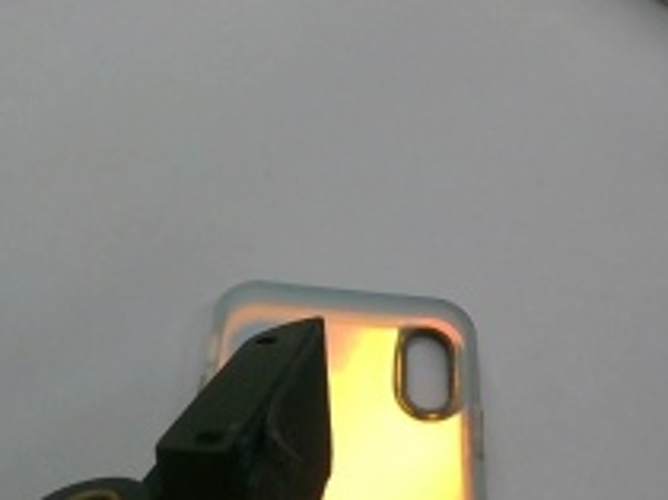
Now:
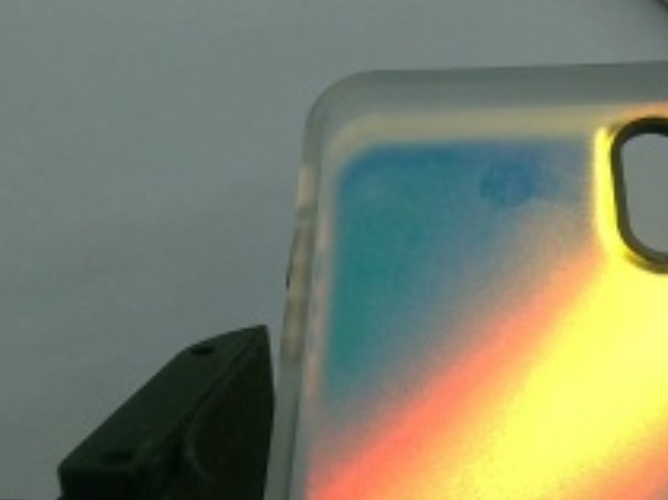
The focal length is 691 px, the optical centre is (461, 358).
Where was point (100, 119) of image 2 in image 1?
[183, 160]
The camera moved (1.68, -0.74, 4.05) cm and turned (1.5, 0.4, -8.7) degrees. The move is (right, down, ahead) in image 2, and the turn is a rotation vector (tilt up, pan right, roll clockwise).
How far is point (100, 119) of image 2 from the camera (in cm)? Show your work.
In image 1: (183, 160)
Lens distortion: small
Corrected for the turn = (183, 160) rotated by (-1.5, -0.4, 8.7) degrees = (211, 139)
Parallax in x = 211 - 100 = 111 px
Pixels from centre = 211 - 461 = -250 px
Depth = (focal length · move right - pixels from centre · move ahead) / parallax = (691 · 1.68 - (-250) · 4.05) / 111 = (1160.88 - (-1012.5)) / 111 = 2173.38 / 111 = 19.6 cm
